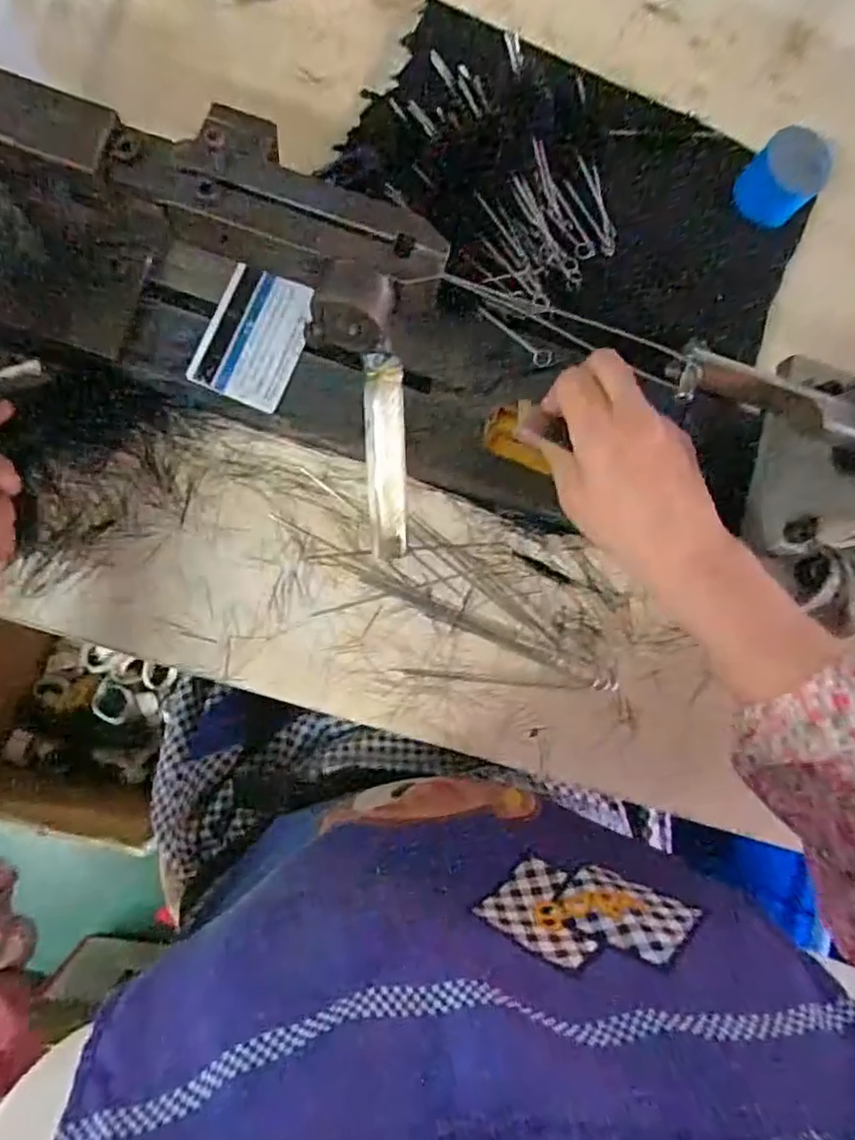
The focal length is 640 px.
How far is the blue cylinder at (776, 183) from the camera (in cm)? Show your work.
Edge pixels: (819, 134), (749, 221)
True size ≈ 7.7 cm
Size in pixels = √((819 − 749)² + (221 − 134)²) = 112 px
Distance = focal length × true size ÷ size in pixels = 640 × 7.7 ÷ 112 = 44.0 cm
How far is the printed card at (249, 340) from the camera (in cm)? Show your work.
Edge pixels: (281, 277), (227, 398)
True size ≈ 7.8 cm
Size in pixels = √((281 − 227)² + (398 − 277)²) = 133 px
Distance = focal length × true size ÷ size in pixels = 640 × 7.8 ÷ 133 = 37.5 cm
